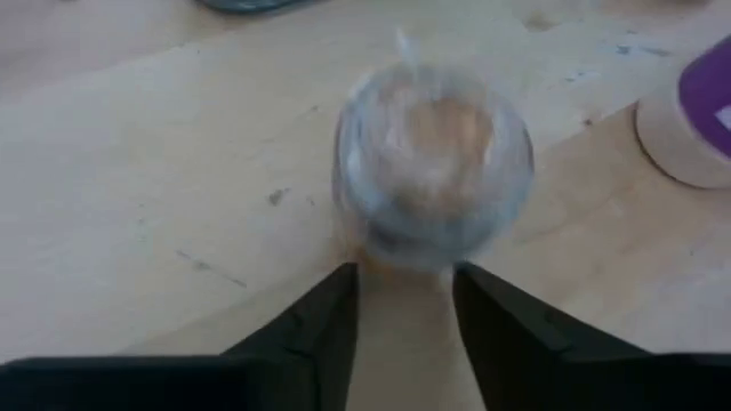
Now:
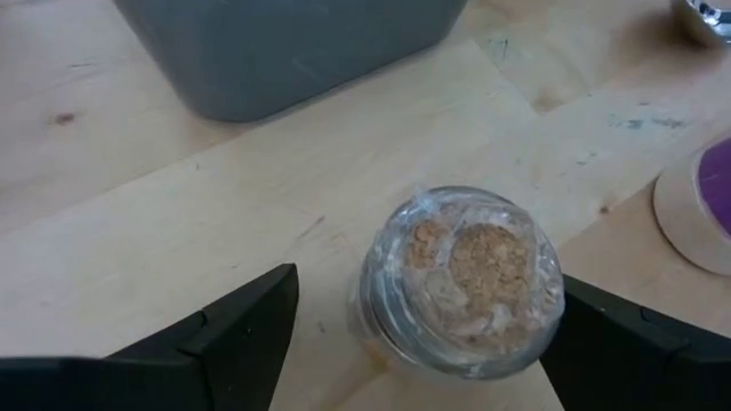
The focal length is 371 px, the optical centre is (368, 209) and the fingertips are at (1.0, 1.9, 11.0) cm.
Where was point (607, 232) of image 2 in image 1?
[589, 142]
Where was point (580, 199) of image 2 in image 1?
[565, 111]
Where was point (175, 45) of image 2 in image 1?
out of view
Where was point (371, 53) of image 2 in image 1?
out of view
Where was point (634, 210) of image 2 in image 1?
[616, 126]
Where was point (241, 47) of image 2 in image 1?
out of view
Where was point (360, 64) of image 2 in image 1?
out of view
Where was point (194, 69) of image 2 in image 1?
out of view
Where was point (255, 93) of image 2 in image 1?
out of view
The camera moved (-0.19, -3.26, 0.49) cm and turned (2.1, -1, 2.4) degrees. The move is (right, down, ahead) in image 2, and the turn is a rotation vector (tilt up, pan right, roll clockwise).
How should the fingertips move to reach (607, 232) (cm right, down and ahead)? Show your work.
Match in image 1: (589, 142)
Lens distortion: small
With the camera's turn undone = (589, 142) rotated by (-2.1, 1, -2.4) degrees = (594, 146)
Shift in y = 146 - 232 = -86 px
Pixels from centre = 146 - 209 = -63 px
Depth = (focal length * move down - pixels from centre * move ahead) / shift = (371 * (-3.26) - (-63) * 0.49) / (-86) = (-1209.46 - (-30.87)) / (-86) = -1178.59 / (-86) = 13.7 cm
Right of the camera = (x - centre x) * depth / focal length = (607 - 368) * 13.7 / 371 = 8.8 cm
Down from the camera = (y - centre y) * depth / focal length = (232 - 209) * 13.7 / 371 = 0.8 cm
Offset = (right, down, depth) - fingertips = (8.8, 0.8, 13.7) - (1.0, 1.9, 11.0) = (7.8, -1.1, 2.7) cm
Would closing now pinch that exact spot? no
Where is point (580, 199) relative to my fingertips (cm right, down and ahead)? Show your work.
Match in image 1: (565, 111)
Lens distortion: small
With the camera's turn undone = (565, 111) rotated by (-2.1, 1, -2.4) degrees = (567, 116)
Shift in y = 116 - 199 = -83 px
Pixels from centre = 116 - 209 = -93 px
Depth = (focal length * move down - pixels from centre * move ahead) / shift = (371 * (-3.26) - (-93) * 0.49) / (-83) = (-1209.46 - (-45.57)) / (-83) = -1163.89 / (-83) = 14.0 cm
Right of the camera = (x - centre x) * depth / focal length = (580 - 368) * 14.0 / 371 = 8.0 cm
Down from the camera = (y - centre y) * depth / focal length = (199 - 209) * 14.0 / 371 = -0.4 cm
Offset = (right, down, depth) - fingertips = (8.0, -0.4, 14.0) - (1.0, 1.9, 11.0) = (7.0, -2.3, 3.0) cm
Would closing now pinch that exact spot? no
